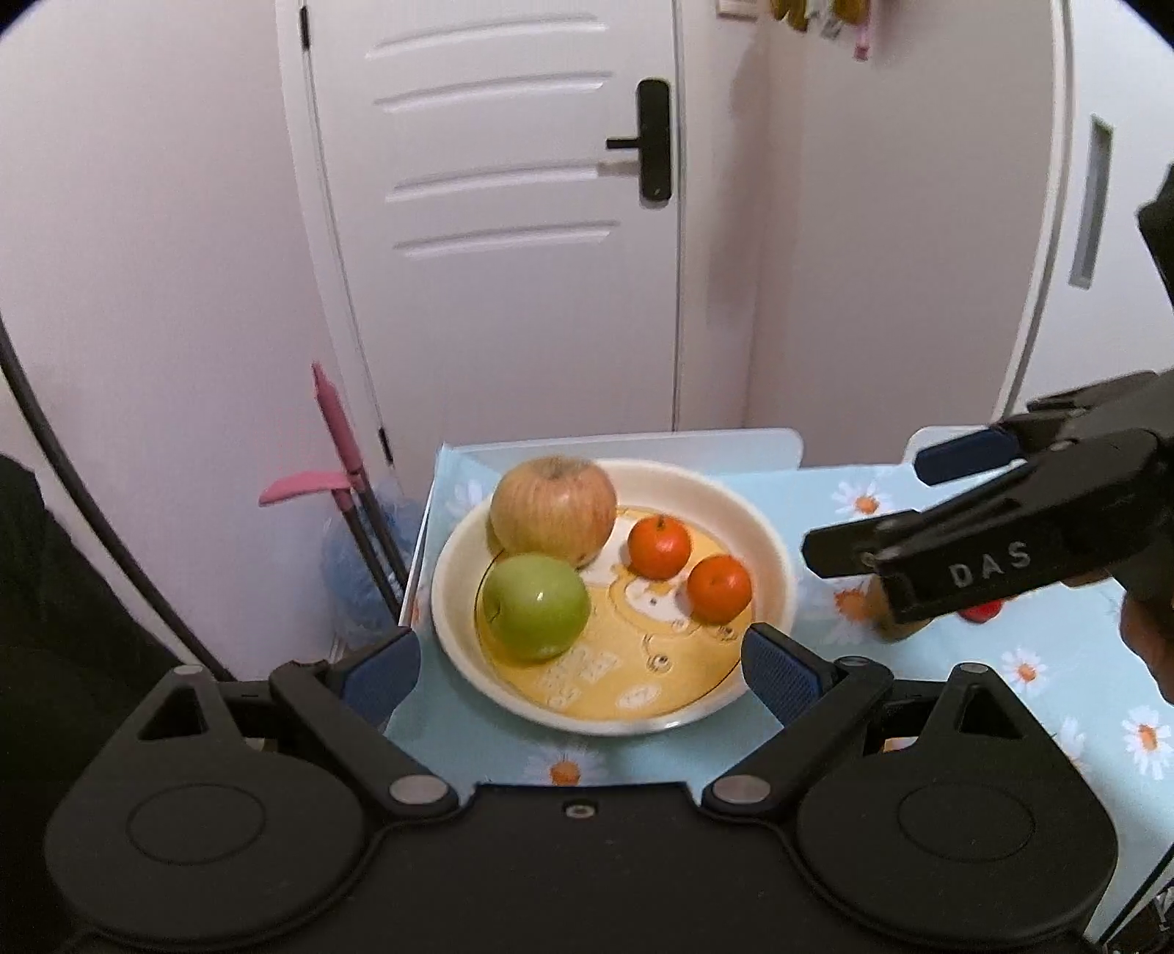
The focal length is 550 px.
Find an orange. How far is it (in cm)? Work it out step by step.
Position in the image: (658, 541)
Edge pixels: (657, 515), (662, 580)
Apparent span = √((662 − 657)² + (580 − 515)²) = 65 px
Real span ≈ 3.8 cm
Distance from the camera = focal length × real span / apparent span = 550 × 3.8 / 65 = 32.2 cm
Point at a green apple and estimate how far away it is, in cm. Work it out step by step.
Position in the image: (536, 601)
Edge pixels: (514, 556), (559, 654)
Apparent span = √((559 − 514)² + (654 − 556)²) = 108 px
Real span ≈ 5.4 cm
Distance from the camera = focal length × real span / apparent span = 550 × 5.4 / 108 = 27.5 cm
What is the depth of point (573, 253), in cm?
110.8
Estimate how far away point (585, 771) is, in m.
0.244
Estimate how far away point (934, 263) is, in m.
0.530
